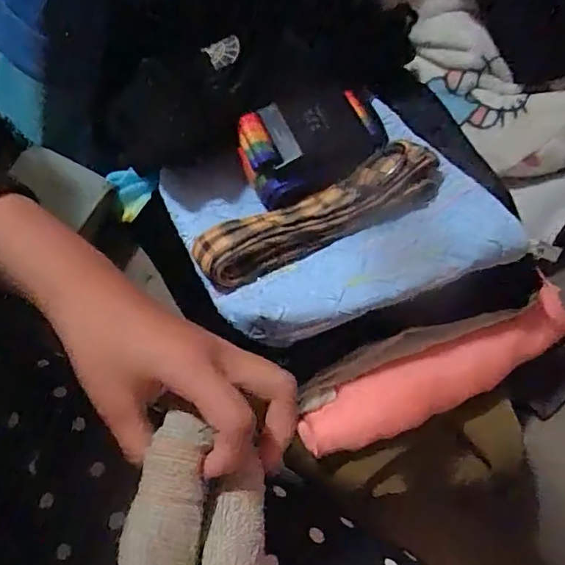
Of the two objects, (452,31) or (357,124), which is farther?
(452,31)

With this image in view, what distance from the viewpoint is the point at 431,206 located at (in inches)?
14.92

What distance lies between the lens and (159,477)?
22.5 centimetres

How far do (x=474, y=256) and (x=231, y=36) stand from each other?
0.819ft

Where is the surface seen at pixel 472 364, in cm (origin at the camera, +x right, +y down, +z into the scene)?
(13.2, 5.9, 37.9)

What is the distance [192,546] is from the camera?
22.5cm

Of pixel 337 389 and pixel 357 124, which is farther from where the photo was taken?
pixel 357 124

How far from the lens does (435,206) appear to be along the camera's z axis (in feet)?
1.246

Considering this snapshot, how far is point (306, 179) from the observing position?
39.6 cm

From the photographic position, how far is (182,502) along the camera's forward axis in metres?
0.224

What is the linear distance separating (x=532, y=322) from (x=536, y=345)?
1.7 cm

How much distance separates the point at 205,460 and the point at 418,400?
174mm

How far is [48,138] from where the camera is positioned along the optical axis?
19.01 inches

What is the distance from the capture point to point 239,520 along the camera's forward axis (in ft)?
0.772

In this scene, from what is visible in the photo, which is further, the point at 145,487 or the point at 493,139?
the point at 493,139

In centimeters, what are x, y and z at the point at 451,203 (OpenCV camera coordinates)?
(11.6, -5.3, 37.9)

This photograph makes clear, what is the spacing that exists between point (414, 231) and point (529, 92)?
0.209 m

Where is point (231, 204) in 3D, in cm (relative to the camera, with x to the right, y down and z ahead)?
(-4.3, -6.2, 42.9)

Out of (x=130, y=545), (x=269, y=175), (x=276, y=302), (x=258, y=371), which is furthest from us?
(x=269, y=175)

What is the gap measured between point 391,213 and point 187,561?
25.4cm

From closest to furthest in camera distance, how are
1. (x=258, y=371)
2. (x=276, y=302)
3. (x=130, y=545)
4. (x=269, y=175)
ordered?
1. (x=130, y=545)
2. (x=258, y=371)
3. (x=276, y=302)
4. (x=269, y=175)

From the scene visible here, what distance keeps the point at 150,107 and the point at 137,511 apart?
12.81 inches

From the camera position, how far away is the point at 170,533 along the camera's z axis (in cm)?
21.9
